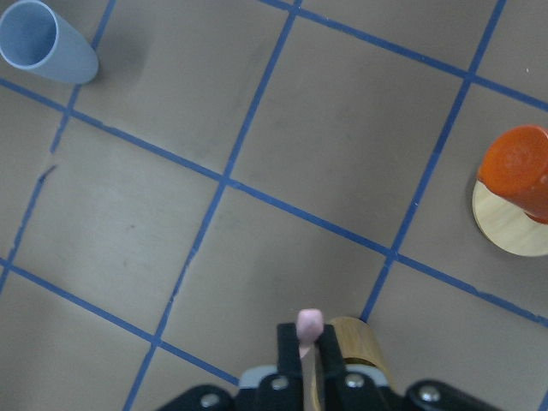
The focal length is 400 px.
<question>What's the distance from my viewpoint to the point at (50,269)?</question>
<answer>The point at (50,269) sits about 22.3 inches away.</answer>
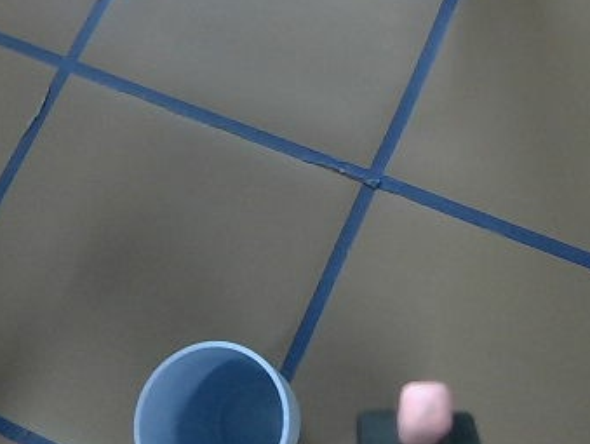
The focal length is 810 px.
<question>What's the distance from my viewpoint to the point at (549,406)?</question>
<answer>The point at (549,406) sits about 19.1 inches away.</answer>
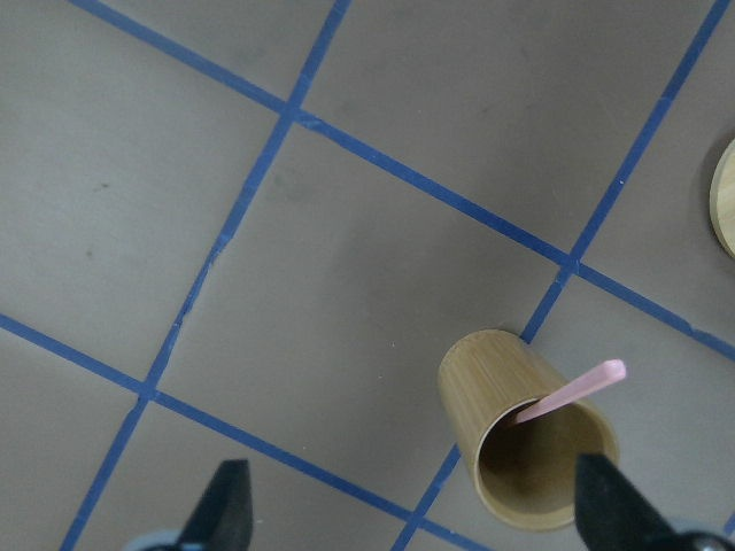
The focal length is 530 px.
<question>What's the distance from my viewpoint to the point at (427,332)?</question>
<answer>The point at (427,332) sits about 16.2 inches away.</answer>
